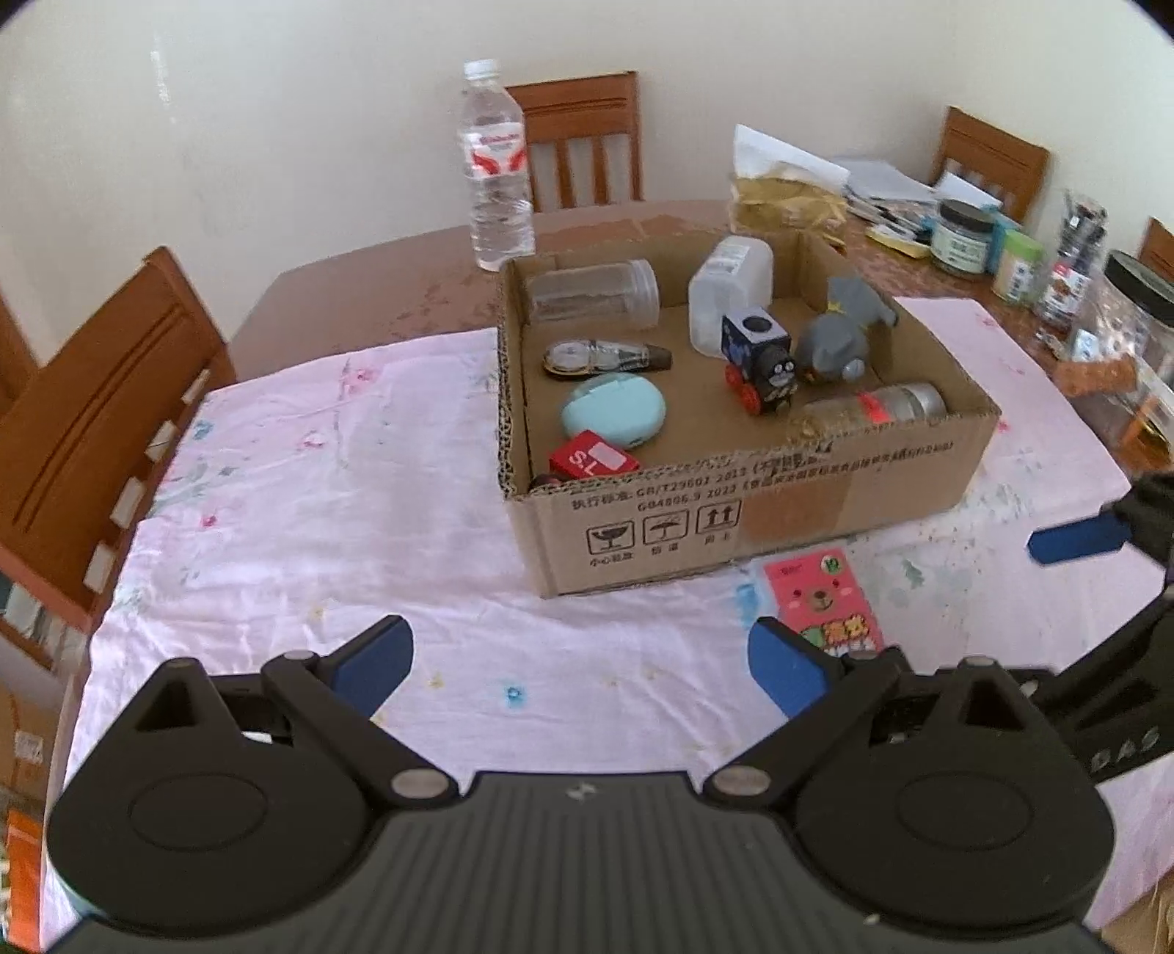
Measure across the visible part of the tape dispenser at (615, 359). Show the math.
Physical span ≈ 8.6 cm
Edges: (542, 359), (671, 359)
Span in the image = 671 − 542 = 129 px
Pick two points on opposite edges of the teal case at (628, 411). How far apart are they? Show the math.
Physical span ≈ 5.5 cm
Edges: (568, 398), (664, 419)
Span in the image = √((664 − 568)² + (419 − 398)²) = 98 px
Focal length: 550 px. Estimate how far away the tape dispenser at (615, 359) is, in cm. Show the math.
Distance from the camera = focal length × physical span / span in the image = 550 × 8.6 / 129 = 36.7 cm
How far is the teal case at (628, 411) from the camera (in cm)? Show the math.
Distance from the camera = focal length × physical span / span in the image = 550 × 5.5 / 98 = 30.9 cm
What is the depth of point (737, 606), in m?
0.25
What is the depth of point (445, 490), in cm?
31.6
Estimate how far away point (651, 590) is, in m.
0.26
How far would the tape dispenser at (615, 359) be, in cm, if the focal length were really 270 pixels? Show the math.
Distance from the camera = focal length × physical span / span in the image = 270 × 8.6 / 129 = 18.0 cm
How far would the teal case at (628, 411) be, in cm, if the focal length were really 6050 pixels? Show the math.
Distance from the camera = focal length × physical span / span in the image = 6050 × 5.5 / 98 = 339.5 cm
